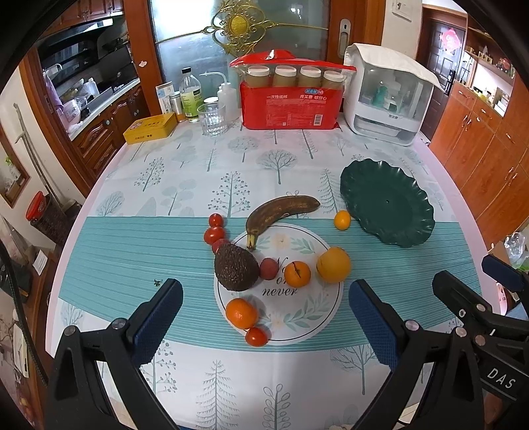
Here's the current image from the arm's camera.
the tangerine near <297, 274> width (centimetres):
3.8
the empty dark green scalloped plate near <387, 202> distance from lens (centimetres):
38.3
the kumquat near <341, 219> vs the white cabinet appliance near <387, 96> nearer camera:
kumquat
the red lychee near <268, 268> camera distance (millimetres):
289
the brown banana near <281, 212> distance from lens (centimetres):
34.8
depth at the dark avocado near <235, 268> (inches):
10.2
